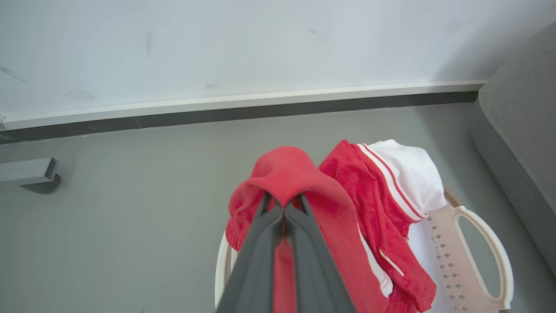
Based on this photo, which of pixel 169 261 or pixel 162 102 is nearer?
pixel 169 261

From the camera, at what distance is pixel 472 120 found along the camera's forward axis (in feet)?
1.488

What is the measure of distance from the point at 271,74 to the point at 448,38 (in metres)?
0.366

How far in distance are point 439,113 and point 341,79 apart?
0.996 feet

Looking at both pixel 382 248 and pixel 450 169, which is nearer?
pixel 382 248

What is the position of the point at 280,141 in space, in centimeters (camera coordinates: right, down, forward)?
(0.5, -5.7, 49.4)

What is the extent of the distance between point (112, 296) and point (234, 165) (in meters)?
0.304

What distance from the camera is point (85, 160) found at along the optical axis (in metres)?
0.453

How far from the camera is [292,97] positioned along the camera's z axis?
476 millimetres

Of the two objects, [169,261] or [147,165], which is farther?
[147,165]

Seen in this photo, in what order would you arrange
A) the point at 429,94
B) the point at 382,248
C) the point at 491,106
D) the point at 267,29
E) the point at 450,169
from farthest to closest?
the point at 429,94 > the point at 450,169 > the point at 491,106 > the point at 267,29 > the point at 382,248

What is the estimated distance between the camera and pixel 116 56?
35.6cm

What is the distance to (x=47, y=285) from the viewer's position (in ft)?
1.089

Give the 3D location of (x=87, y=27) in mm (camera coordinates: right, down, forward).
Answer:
(-295, -214, 310)

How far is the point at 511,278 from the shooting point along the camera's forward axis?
20.6cm

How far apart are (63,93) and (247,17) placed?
0.393m

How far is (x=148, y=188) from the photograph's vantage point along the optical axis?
1.393 ft

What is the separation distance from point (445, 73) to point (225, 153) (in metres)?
0.551

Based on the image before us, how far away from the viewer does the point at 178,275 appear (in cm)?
34.8

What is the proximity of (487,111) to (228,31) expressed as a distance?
1.690 ft

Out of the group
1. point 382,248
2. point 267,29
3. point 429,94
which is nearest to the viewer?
point 382,248

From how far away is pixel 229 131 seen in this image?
504 mm

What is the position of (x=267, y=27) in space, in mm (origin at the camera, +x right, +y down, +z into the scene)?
(-18, -233, 353)
